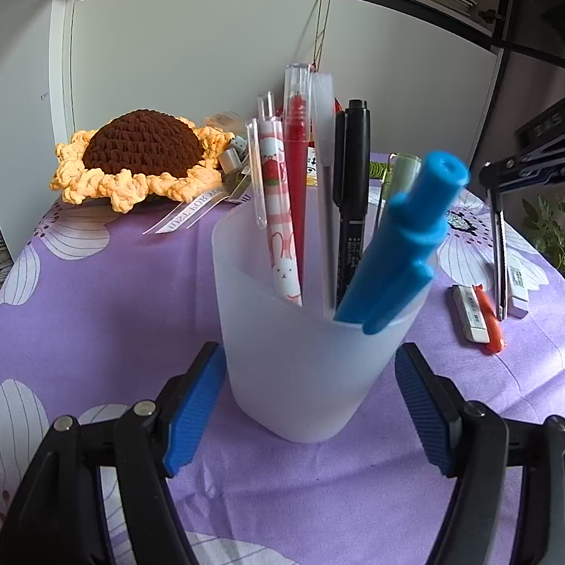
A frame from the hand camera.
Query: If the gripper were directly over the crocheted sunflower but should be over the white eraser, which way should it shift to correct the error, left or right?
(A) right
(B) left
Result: (A) right
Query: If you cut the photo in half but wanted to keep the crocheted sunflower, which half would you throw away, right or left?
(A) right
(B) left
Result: (A) right
